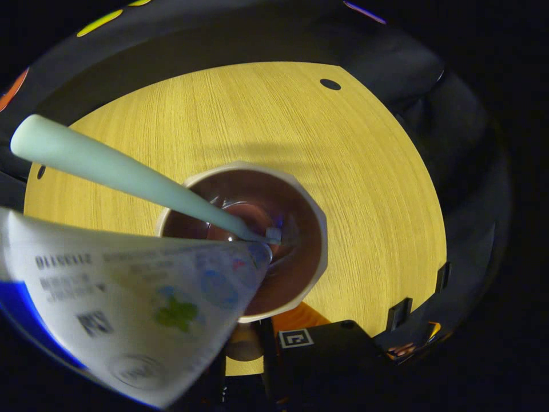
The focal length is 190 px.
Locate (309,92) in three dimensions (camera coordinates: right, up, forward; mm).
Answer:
(110, 345, 403)

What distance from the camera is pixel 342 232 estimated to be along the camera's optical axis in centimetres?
34.1

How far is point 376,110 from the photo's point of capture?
1.479ft

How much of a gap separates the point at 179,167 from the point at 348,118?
0.445 metres

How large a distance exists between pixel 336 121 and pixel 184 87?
41.1 centimetres

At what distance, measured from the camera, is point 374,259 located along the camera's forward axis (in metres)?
0.340

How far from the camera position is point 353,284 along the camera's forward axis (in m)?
0.320

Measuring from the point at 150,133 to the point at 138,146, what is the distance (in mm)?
44

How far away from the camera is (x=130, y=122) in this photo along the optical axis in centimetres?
31.4

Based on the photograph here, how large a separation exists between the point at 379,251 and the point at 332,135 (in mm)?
315

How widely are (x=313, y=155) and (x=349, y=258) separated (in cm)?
24.8

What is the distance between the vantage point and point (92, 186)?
0.263 meters

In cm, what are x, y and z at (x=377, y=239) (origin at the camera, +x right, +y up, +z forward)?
(23.0, -7.9, 35.1)

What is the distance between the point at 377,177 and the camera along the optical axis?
386 mm

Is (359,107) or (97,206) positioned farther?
(359,107)

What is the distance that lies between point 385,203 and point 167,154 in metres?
0.494

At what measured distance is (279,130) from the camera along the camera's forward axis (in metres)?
0.361

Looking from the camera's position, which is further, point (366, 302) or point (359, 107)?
point (359, 107)

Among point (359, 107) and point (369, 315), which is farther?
point (359, 107)

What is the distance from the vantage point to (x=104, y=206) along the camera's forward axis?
264mm

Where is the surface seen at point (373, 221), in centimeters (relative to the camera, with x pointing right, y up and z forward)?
(21.9, -3.7, 35.8)
